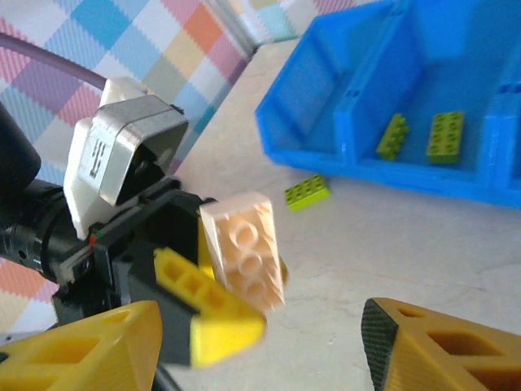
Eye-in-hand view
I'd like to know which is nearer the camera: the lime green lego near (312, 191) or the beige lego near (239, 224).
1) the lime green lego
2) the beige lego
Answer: 2
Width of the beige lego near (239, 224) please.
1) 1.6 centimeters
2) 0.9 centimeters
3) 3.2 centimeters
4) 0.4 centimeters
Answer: 3
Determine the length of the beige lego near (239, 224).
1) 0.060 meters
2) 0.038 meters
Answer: 1
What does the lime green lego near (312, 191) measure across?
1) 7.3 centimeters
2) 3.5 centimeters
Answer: 2
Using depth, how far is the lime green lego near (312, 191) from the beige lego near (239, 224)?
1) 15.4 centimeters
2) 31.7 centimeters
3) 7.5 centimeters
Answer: 2
